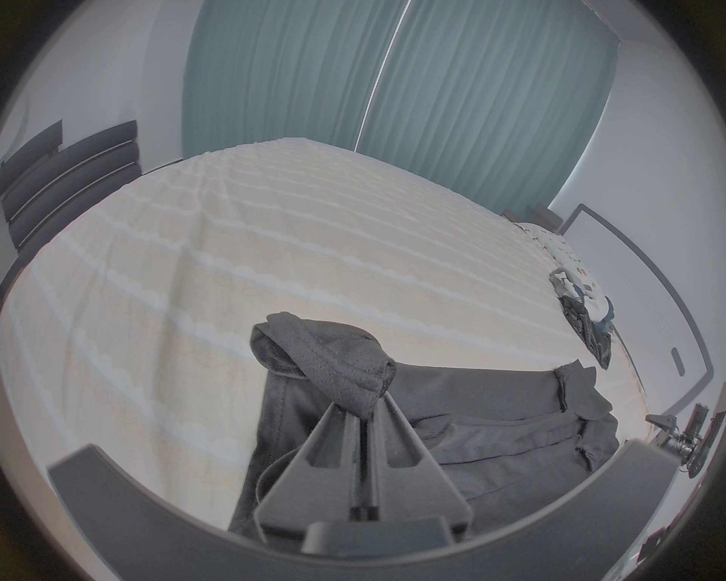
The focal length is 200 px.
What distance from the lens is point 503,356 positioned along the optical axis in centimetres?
22.5

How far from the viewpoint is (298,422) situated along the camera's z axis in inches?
4.32

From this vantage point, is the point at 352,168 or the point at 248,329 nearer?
the point at 248,329

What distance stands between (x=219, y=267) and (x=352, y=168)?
0.628 m

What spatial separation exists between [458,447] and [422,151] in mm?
1623

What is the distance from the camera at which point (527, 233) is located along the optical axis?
3.447 ft

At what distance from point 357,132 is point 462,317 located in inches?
59.48

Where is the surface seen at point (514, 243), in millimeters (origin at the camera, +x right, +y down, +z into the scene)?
(654, -202, 697)

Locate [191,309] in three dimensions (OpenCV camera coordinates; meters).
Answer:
(-0.157, 0.017, 0.145)

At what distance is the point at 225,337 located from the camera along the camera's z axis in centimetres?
14.2

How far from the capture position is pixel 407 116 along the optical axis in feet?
3.472

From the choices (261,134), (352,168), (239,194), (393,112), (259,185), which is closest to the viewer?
(239,194)

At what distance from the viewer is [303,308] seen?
0.189 meters

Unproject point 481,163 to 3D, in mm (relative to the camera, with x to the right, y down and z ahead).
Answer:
(918, -975, 1194)

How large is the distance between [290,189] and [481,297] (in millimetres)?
424

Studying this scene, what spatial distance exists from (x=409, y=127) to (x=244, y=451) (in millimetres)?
1668

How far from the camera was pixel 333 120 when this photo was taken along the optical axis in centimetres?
113.0

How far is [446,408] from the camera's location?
147mm

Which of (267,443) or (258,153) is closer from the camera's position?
(267,443)

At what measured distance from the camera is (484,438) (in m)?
0.130

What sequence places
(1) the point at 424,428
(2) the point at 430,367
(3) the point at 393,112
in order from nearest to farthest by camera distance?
(1) the point at 424,428, (2) the point at 430,367, (3) the point at 393,112

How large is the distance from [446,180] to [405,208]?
47.03 inches

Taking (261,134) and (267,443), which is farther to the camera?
(261,134)
